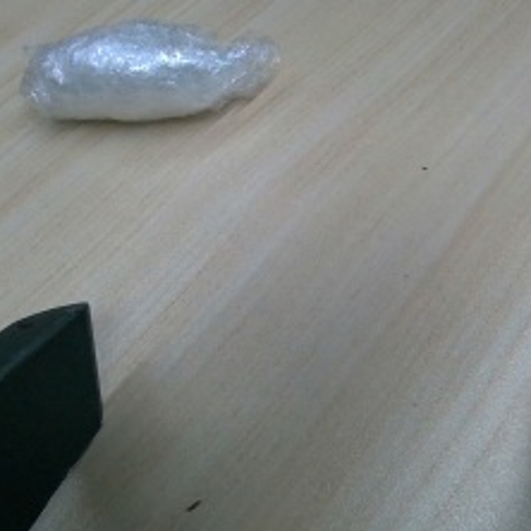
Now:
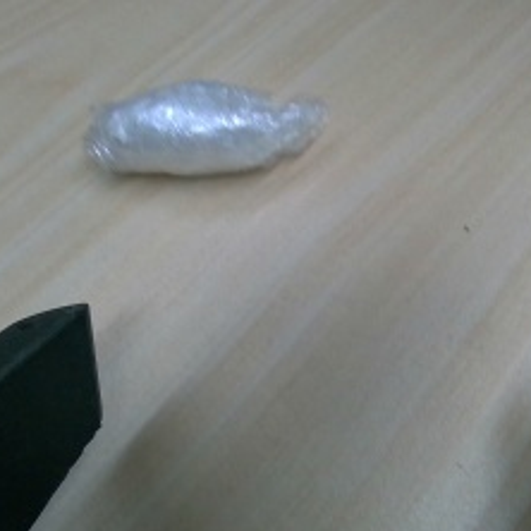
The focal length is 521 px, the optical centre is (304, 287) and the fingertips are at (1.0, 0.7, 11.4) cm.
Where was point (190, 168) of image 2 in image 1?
[134, 113]
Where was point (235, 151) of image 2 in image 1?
[180, 92]
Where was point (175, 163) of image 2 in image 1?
[118, 107]
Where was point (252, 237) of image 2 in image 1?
[201, 183]
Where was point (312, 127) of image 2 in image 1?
[262, 68]
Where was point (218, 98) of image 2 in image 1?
[160, 35]
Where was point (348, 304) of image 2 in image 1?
[300, 248]
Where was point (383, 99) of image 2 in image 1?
[339, 40]
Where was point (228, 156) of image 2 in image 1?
[173, 98]
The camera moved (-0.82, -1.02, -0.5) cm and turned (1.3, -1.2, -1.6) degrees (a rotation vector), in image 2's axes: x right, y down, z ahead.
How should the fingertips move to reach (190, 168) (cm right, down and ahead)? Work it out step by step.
Same point in image 1: (134, 113)
Lens distortion: small
Corrected for the turn = (134, 113) rotated by (-1.3, 1.2, 1.6) degrees = (152, 123)
Parallax in y = 123 - 168 = -45 px
Pixels from centre = 123 - 287 = -164 px
Depth = (focal length · move down - pixels from centre · move ahead) / parallax = (521 · (-1.02) - (-164) · (-0.5)) / (-45) = (-531.42 - 82) / (-45) = -613.42 / (-45) = 13.6 cm
Right of the camera = (x - centre x) · depth / focal length = (190 - 304) · 13.6 / 521 = -3.0 cm
Down from the camera = (y - centre y) · depth / focal length = (168 - 287) · 13.6 / 521 = -3.1 cm
From the fingertips = (right, down, depth) - fingertips = (-3.0, -3.1, 13.6) - (1.0, 0.7, 11.4) = (-4.0, -3.8, 2.2) cm
Between the fingers? no
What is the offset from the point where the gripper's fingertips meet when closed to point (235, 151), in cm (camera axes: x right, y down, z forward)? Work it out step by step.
Same point in image 1: (180, 92)
Lens distortion: small
Corrected for the turn = (180, 92) rotated by (-1.3, 1.2, 1.6) degrees = (198, 103)
Parallax in y = 103 - 151 = -48 px
Pixels from centre = 103 - 287 = -184 px
Depth = (focal length · move down - pixels from centre · move ahead) / parallax = (521 · (-1.02) - (-184) · (-0.5)) / (-48) = (-531.42 - 92) / (-48) = -623.42 / (-48) = 13.0 cm
Right of the camera = (x - centre x) · depth / focal length = (235 - 304) · 13.0 / 521 = -1.7 cm
Down from the camera = (y - centre y) · depth / focal length = (151 - 287) · 13.0 / 521 = -3.4 cm
From the fingertips = (right, down, depth) - fingertips = (-1.7, -3.4, 13.0) - (1.0, 0.7, 11.4) = (-2.7, -4.1, 1.6) cm
Between the fingers? no
